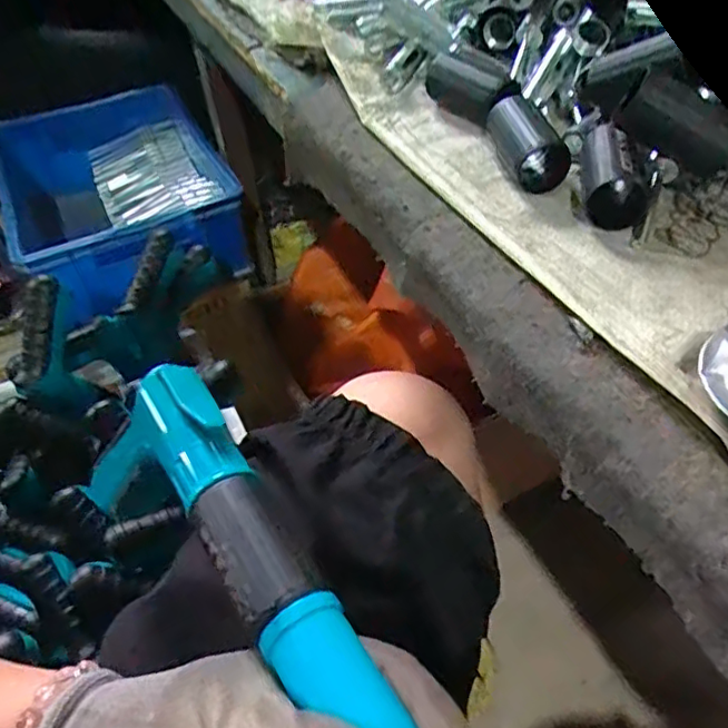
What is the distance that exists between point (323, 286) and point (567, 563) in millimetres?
448

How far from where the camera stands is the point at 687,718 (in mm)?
692

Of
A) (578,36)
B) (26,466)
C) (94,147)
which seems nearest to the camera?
(578,36)

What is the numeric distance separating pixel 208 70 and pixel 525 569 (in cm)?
66.7

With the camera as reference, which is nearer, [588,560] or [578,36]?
[578,36]

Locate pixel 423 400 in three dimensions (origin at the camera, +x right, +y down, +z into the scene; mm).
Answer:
(38, 23, 430)

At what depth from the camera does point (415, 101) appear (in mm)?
481

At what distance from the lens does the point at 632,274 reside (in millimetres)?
349

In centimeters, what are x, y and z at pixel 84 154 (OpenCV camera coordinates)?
(-39.9, -29.9, 94.8)

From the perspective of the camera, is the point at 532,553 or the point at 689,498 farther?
the point at 532,553

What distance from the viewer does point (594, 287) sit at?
0.34 metres

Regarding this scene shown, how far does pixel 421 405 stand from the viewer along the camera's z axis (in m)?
0.42

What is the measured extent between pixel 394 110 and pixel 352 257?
14.86 inches

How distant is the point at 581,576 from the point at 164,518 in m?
0.47

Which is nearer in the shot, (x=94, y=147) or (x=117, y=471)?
(x=117, y=471)

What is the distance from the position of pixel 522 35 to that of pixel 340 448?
33.3 centimetres

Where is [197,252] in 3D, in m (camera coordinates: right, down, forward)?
(-0.180, -0.121, 0.719)

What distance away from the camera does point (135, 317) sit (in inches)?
26.90

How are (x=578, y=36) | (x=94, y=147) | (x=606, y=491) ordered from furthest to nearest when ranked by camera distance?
(x=94, y=147) → (x=578, y=36) → (x=606, y=491)

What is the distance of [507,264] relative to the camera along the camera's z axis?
35.8 centimetres

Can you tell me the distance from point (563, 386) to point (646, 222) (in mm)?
126

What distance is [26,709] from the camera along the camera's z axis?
9.43 inches

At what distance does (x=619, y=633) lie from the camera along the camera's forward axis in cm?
73.5
